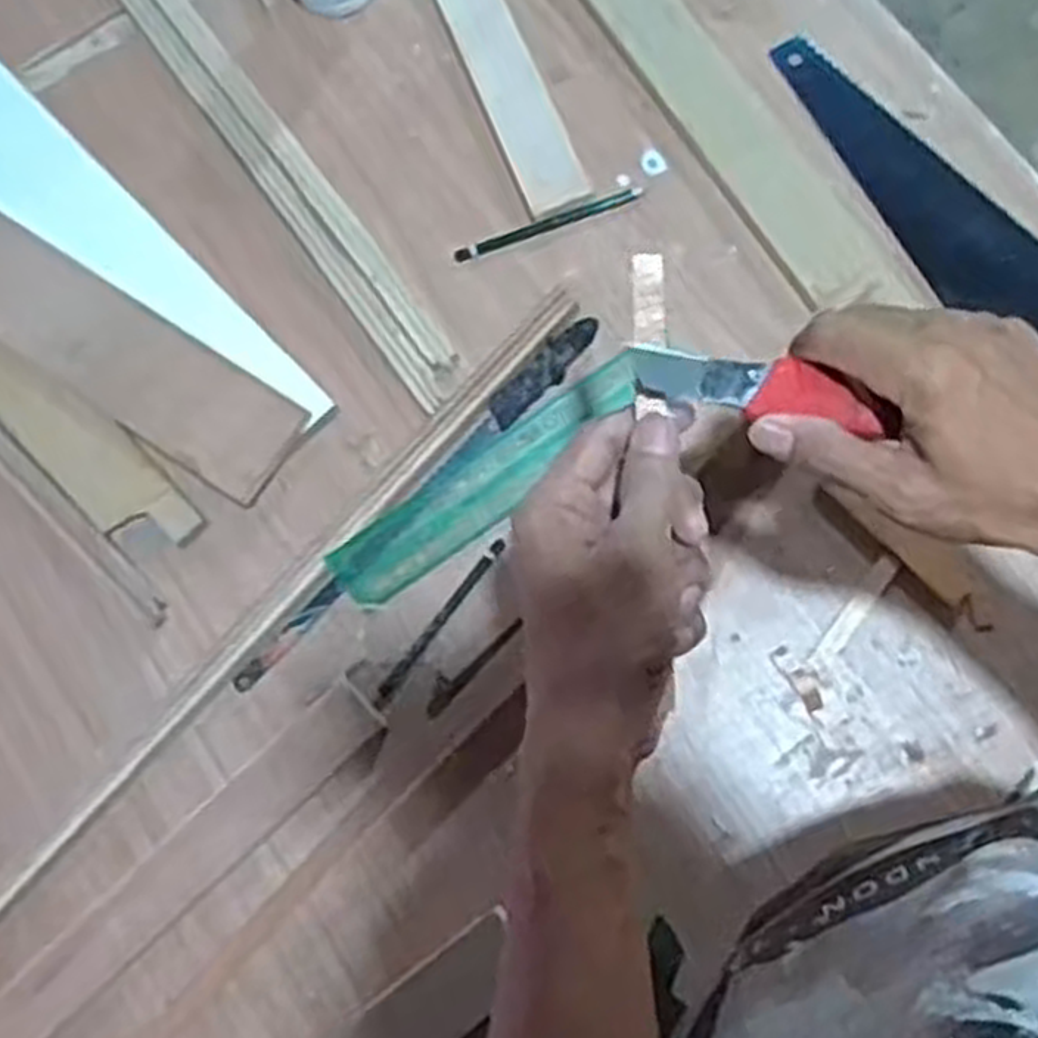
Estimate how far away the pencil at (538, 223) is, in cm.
76.9
